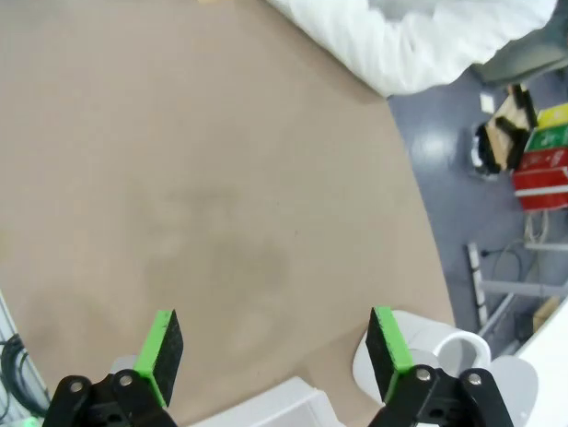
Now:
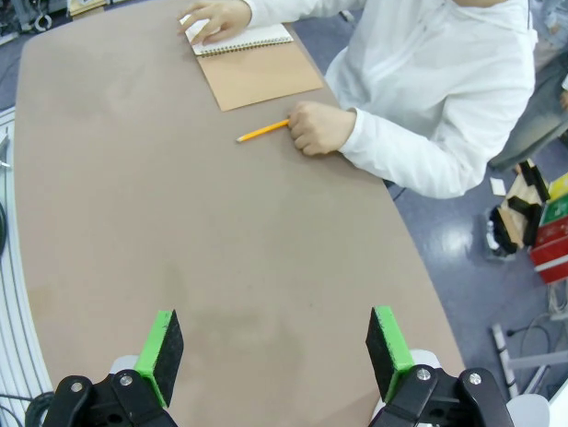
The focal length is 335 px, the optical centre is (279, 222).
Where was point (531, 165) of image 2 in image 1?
[523, 89]
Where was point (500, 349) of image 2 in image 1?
[473, 269]
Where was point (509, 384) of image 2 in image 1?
[479, 305]
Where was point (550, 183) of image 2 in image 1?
[540, 111]
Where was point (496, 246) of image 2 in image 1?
[480, 164]
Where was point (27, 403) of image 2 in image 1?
[1, 347]
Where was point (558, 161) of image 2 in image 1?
[550, 91]
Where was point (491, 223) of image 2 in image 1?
[476, 139]
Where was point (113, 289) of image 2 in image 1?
[73, 222]
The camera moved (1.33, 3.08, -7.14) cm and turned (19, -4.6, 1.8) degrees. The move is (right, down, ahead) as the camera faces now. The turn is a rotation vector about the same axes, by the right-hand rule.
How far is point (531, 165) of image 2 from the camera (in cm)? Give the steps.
Same point in image 1: (523, 89)
Lens distortion: too large to triangulate
Depth ≈ 201.7 cm
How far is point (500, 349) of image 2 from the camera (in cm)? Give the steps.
Same point in image 1: (473, 269)
Lens distortion: too large to triangulate
Depth ≈ 144.9 cm
